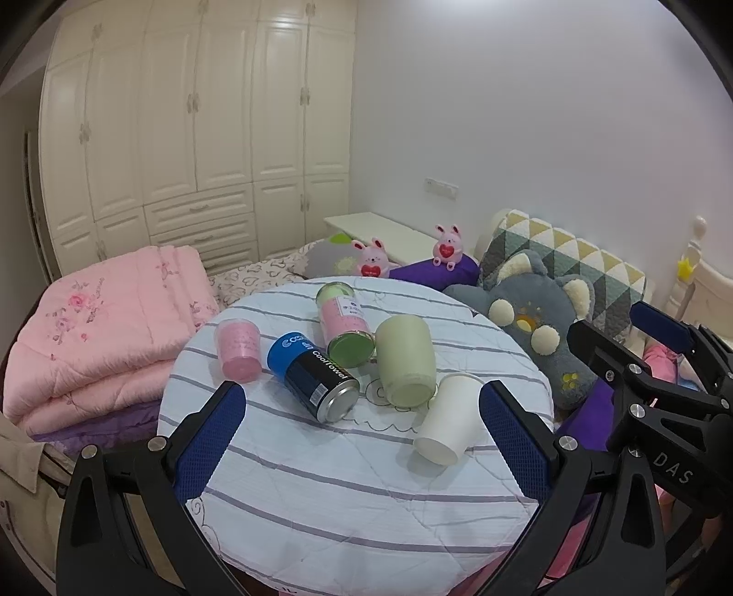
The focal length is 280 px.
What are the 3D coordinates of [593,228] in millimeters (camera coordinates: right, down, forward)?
(918, -291, 802)

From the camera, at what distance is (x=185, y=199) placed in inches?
60.23

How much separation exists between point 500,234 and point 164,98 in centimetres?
206.0

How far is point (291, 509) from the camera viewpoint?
0.699 ft

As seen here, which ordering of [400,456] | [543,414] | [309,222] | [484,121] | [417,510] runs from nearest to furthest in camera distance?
[417,510], [400,456], [543,414], [484,121], [309,222]

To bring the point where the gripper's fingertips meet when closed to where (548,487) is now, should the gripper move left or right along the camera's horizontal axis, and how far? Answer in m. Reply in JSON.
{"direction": "right", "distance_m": 0.053}

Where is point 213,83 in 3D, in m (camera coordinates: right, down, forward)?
(-0.952, -1.411, 1.224)

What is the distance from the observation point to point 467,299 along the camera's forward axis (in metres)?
0.923

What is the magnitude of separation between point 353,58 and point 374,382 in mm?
2351

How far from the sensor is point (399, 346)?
1.125 feet

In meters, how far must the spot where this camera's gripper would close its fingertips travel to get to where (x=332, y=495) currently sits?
0.188

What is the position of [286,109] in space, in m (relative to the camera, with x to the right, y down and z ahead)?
(-0.523, -1.349, 1.599)

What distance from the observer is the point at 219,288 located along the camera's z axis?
138.2 centimetres

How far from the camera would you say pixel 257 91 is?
141.9 cm

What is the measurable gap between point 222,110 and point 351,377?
192.3 centimetres

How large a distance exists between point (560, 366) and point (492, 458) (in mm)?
596

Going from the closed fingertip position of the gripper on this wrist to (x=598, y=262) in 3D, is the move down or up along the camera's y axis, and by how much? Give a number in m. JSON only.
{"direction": "up", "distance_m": 0.175}

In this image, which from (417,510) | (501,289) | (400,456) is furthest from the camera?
(501,289)

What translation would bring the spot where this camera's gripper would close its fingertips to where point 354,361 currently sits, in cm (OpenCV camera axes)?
(-0.9, 4.7, 25.8)

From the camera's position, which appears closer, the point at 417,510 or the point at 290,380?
the point at 417,510

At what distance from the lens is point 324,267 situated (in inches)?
54.34

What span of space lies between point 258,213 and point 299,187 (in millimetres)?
365

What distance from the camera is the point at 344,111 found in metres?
1.828

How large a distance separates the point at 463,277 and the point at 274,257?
1538mm

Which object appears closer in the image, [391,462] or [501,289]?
[391,462]

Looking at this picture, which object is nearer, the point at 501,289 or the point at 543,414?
the point at 543,414

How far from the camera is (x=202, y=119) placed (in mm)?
1329
